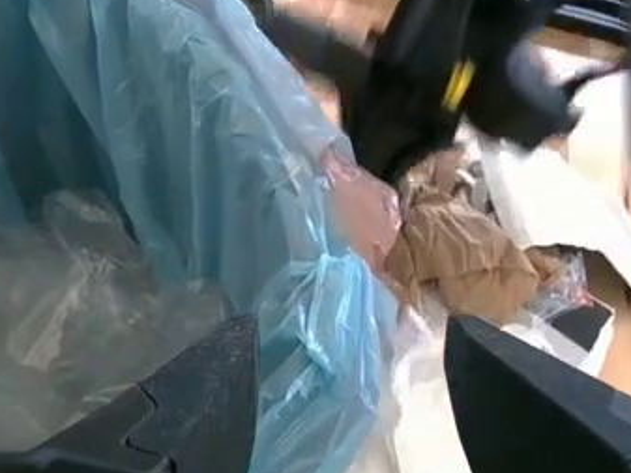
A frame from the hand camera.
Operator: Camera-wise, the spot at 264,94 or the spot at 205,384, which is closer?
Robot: spot at 205,384
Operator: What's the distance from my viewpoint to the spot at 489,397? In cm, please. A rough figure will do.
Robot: 8
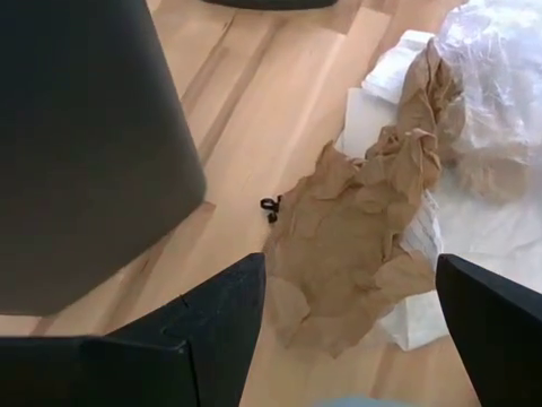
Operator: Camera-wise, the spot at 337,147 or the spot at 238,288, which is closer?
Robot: spot at 238,288
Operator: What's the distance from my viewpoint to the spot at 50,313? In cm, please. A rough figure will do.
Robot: 29
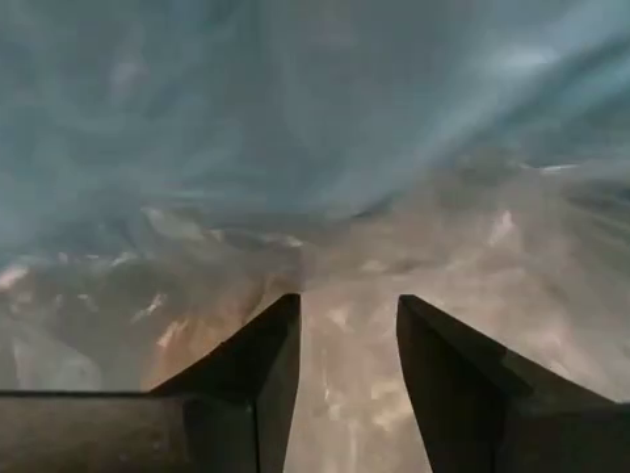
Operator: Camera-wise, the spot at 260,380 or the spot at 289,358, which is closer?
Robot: spot at 260,380
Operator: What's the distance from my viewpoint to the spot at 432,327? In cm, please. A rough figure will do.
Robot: 8
